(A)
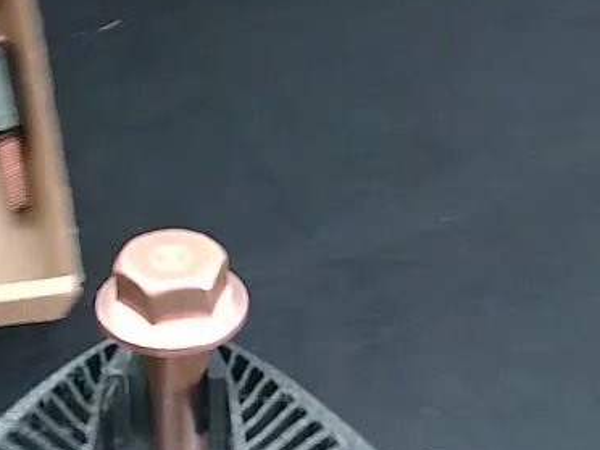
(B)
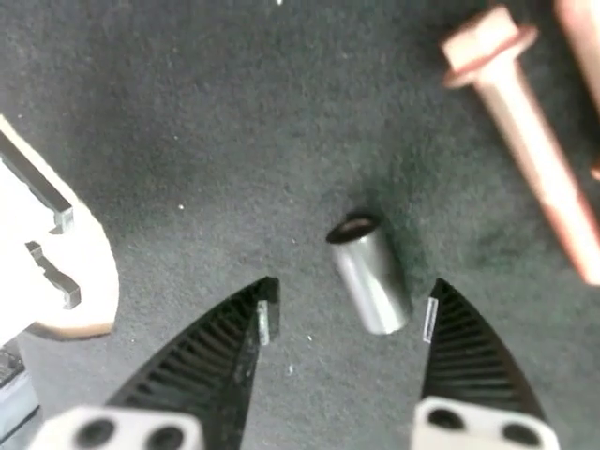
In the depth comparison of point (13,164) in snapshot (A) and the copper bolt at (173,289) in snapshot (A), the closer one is the copper bolt at (173,289) in snapshot (A).
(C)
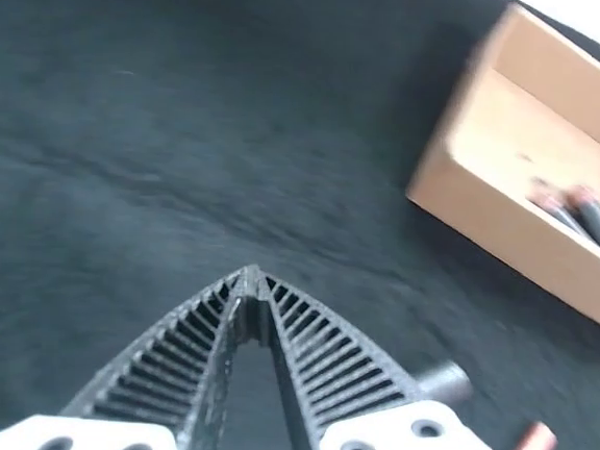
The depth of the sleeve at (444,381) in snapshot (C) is 192 mm.
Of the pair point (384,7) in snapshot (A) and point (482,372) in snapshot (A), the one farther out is point (384,7) in snapshot (A).
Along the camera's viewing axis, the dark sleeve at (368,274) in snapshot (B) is 154 mm out.
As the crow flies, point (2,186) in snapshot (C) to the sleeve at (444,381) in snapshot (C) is 179 mm.
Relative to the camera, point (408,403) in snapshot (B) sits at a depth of 190 mm.
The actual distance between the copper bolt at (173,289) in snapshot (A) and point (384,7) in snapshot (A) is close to 341 mm.
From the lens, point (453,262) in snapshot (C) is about 230 mm away.
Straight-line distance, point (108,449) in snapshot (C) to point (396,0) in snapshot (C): 319 mm.
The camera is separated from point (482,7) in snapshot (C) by 359 mm.
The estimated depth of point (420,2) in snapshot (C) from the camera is 326 mm.
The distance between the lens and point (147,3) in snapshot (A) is 340 mm.
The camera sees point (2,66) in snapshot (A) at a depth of 281 mm.
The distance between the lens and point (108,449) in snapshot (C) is 68 mm.
